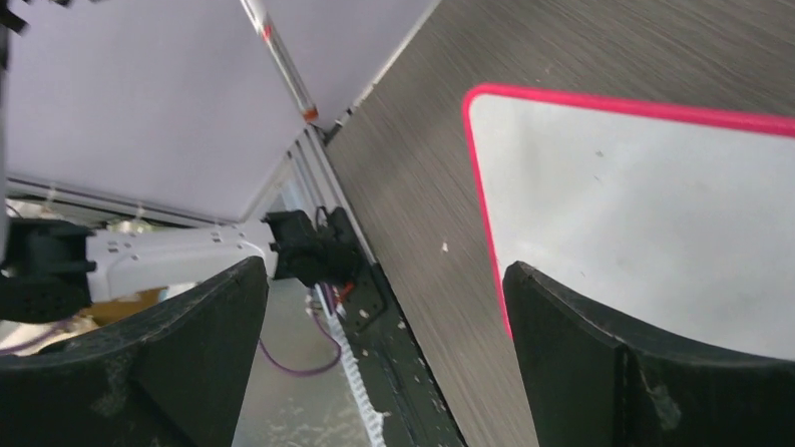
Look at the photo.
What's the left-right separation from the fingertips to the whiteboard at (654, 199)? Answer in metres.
right: 0.136 metres
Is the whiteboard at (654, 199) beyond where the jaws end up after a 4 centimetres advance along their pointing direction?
yes
